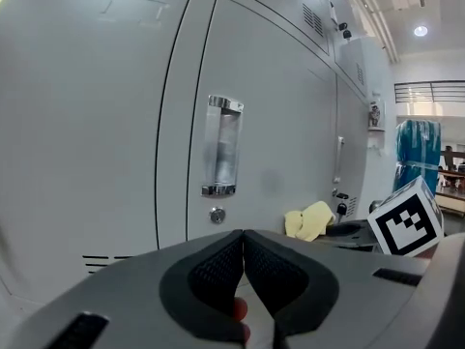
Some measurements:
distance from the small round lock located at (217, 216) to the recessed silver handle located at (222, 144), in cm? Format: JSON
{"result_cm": 7.9}
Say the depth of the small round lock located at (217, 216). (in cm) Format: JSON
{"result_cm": 15.6}
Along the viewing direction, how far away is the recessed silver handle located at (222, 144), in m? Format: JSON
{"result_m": 0.151}
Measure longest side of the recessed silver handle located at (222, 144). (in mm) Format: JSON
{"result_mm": 106}
